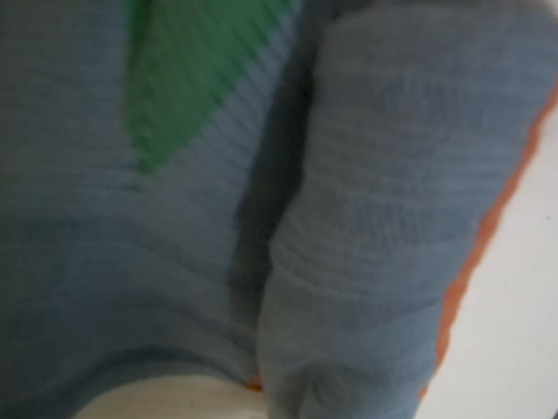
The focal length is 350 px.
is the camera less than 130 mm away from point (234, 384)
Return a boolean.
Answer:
true
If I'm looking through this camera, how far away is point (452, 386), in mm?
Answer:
roughly 108 mm
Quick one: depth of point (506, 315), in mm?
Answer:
roughly 101 mm
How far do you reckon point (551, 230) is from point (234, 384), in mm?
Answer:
roughly 100 mm
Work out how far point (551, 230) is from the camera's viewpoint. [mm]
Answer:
roughly 93 mm
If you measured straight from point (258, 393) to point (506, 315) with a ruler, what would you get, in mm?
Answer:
roughly 80 mm
